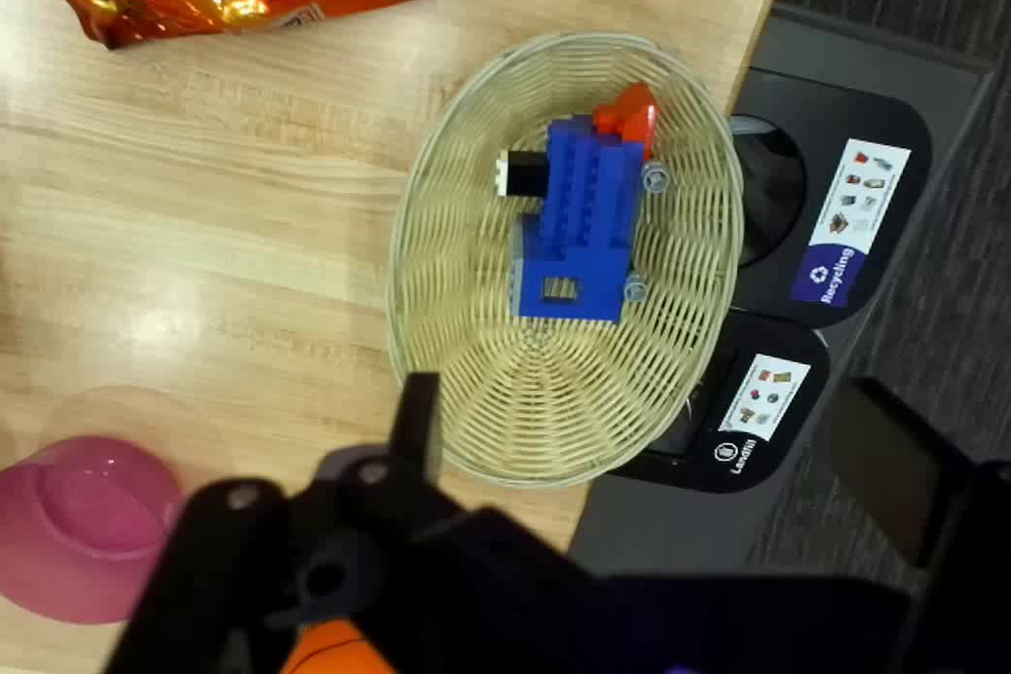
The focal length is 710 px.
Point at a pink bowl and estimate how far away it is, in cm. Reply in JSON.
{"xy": [77, 547], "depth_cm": 46.6}
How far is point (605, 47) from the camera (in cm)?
30.6
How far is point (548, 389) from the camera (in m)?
0.42
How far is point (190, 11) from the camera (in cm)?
31.1
